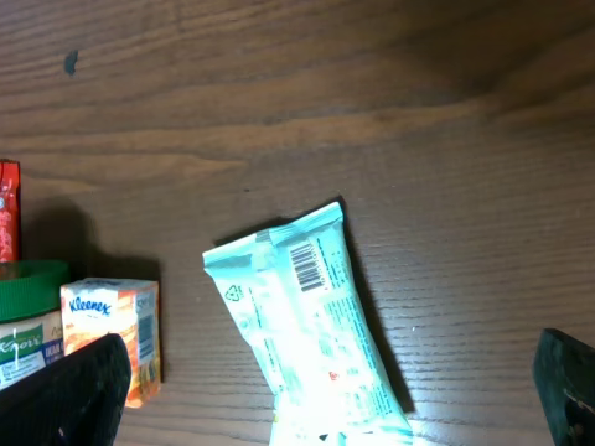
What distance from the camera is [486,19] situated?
0.190m

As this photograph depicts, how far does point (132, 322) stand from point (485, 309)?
19.9 centimetres

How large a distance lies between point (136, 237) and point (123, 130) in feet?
0.222

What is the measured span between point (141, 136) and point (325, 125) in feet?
0.385

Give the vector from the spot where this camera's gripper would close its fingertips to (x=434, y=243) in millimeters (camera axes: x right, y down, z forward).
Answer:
(66, -24, 114)

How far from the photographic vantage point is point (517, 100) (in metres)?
0.190

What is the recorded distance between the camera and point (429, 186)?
8.14 inches

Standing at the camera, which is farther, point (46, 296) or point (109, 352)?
point (46, 296)

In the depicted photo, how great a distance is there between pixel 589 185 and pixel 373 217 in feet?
0.348

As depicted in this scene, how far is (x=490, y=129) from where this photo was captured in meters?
0.195

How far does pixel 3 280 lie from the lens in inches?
9.36

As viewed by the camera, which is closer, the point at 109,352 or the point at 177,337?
the point at 109,352

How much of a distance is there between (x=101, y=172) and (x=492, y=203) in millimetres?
238

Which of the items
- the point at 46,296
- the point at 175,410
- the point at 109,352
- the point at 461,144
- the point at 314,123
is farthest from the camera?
the point at 175,410

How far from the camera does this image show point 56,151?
0.911ft

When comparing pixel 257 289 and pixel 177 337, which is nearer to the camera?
pixel 257 289

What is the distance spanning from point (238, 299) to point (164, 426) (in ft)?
0.400

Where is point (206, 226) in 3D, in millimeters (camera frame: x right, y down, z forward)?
(-55, 2, 249)

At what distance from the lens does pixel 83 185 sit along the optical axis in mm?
273

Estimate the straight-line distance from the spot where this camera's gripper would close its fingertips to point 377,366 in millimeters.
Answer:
125

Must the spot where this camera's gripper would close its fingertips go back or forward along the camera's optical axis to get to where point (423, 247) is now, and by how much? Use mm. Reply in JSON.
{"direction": "forward", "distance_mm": 116}

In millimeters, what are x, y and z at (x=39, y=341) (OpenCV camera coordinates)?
(-150, 69, 244)

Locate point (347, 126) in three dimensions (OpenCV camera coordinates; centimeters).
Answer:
(2.8, -5.2, 21.7)

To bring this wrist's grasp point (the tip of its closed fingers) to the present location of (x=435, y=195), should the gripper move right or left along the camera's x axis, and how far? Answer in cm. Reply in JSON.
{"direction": "right", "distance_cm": 6.6}

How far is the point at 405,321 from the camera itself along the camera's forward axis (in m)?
0.218

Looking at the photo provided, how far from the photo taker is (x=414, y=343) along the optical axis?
218 mm

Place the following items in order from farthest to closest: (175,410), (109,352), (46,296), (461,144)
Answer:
1. (175,410)
2. (46,296)
3. (461,144)
4. (109,352)
